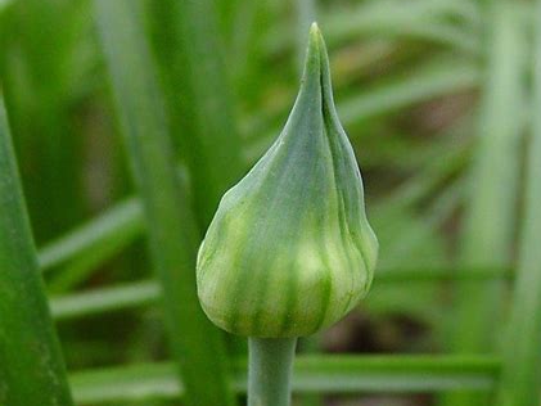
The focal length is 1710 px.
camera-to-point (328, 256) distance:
143 mm
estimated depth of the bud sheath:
142 mm
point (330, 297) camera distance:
143 mm
